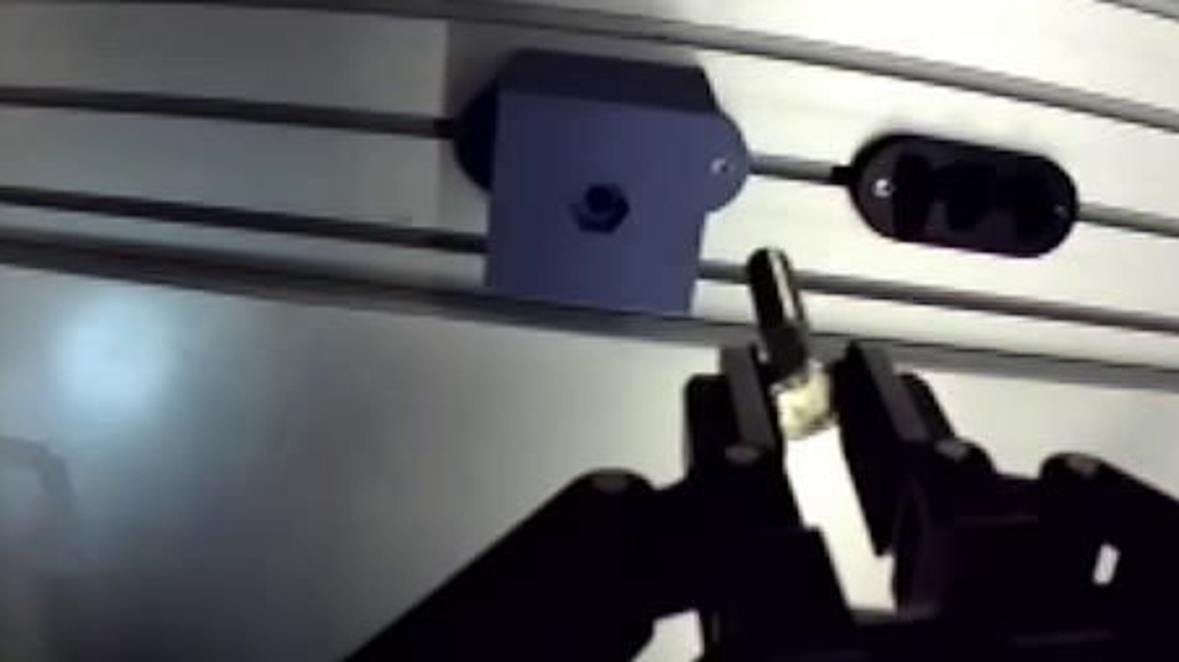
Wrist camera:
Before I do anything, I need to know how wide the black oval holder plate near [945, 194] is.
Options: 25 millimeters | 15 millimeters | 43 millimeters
43 millimeters
